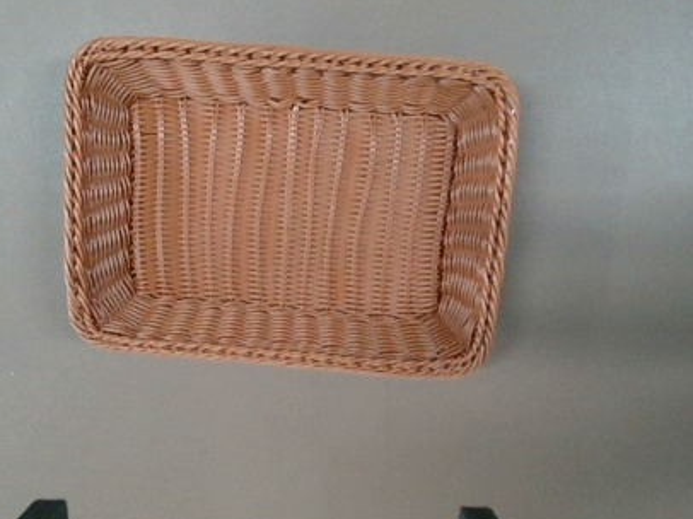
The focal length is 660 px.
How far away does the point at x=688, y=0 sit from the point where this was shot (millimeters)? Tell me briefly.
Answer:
Close to 557 millimeters.
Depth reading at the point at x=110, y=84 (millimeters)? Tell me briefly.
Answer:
Roughly 525 millimeters from the viewpoint.
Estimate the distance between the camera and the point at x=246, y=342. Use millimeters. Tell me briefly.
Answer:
540 millimeters.
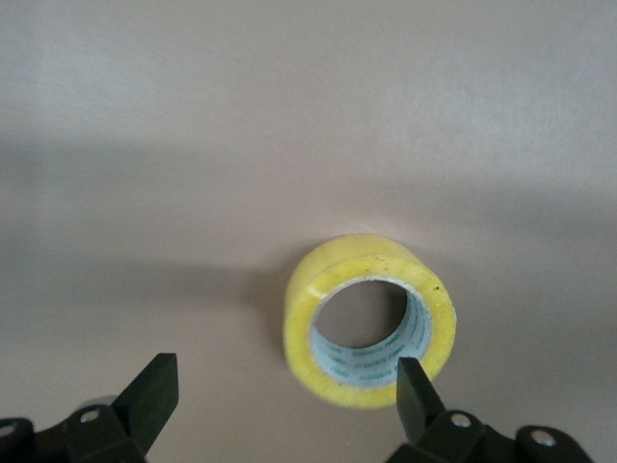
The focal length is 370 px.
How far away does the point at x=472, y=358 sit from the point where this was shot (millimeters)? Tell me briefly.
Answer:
Close to 298 millimeters.
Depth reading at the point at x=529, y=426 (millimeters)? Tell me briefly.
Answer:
Roughly 102 millimeters from the viewpoint.
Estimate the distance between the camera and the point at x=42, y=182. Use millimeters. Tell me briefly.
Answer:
248 millimeters.
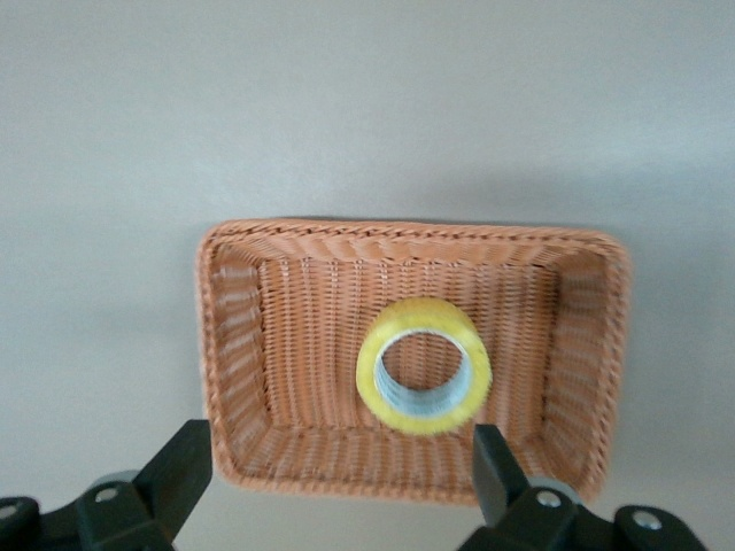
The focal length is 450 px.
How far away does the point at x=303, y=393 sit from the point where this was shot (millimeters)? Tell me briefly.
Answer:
Close to 444 millimeters.
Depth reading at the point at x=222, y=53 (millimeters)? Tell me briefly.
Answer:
Roughly 386 millimeters from the viewpoint.
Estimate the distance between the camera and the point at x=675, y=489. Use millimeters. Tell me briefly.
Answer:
438 millimeters.
